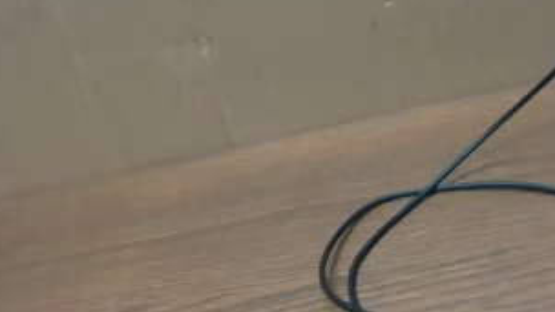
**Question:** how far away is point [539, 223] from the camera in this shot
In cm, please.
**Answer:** 39.8

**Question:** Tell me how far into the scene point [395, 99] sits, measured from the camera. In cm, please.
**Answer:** 62.0

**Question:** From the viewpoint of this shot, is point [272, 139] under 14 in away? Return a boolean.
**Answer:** false

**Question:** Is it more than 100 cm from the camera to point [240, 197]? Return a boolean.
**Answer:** false

